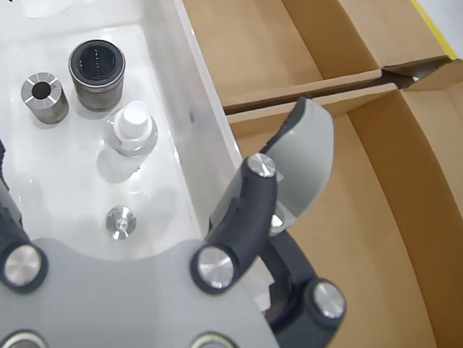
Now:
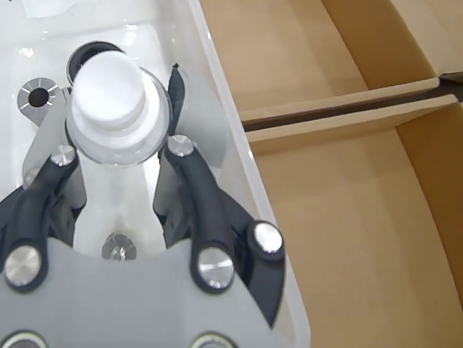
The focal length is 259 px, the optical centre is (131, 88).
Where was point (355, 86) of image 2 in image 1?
[312, 77]
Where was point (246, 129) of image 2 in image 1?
[226, 115]
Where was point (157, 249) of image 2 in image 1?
[150, 223]
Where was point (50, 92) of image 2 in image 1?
[52, 85]
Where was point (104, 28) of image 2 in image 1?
[95, 27]
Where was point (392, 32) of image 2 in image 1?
[342, 32]
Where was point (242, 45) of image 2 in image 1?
[218, 44]
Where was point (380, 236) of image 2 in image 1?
[337, 203]
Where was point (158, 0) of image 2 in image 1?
[145, 3]
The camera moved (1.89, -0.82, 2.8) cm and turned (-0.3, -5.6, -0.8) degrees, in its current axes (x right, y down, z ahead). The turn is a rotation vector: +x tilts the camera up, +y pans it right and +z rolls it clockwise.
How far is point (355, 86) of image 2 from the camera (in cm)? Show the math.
In image 1: (312, 77)
Lens distortion: too large to triangulate
Estimated depth ≈ 26.7 cm
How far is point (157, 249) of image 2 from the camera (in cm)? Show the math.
In image 1: (150, 223)
Lens distortion: small
Corrected for the turn = (150, 223) rotated by (0.3, 5.6, 0.8) degrees = (174, 223)
Shift in y = 223 - 249 = -26 px
Pixels from centre = 223 - 88 = 135 px
Depth = (focal length × move down - pixels from centre × move ahead) / shift = (259 × (-0.82) - 135 × 2.8) / (-26) = (-212.38 - 378) / (-26) = -590.38 / (-26) = 22.7 cm
